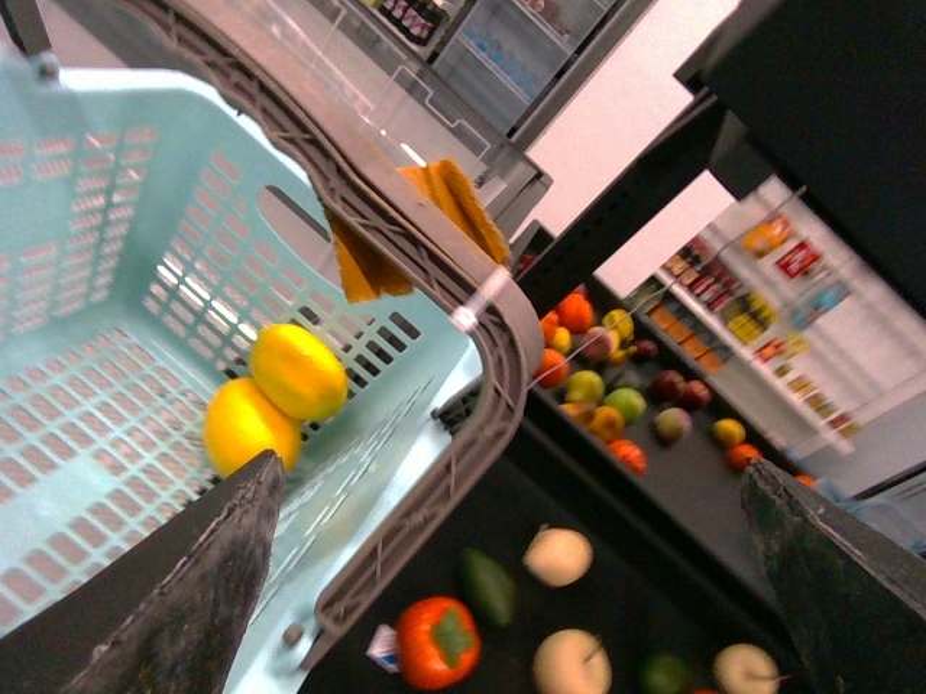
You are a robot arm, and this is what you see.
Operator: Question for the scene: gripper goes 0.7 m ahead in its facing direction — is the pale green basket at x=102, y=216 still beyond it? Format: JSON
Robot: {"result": false}
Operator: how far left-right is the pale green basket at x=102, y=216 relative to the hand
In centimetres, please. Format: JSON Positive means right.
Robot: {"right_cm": -24.4}
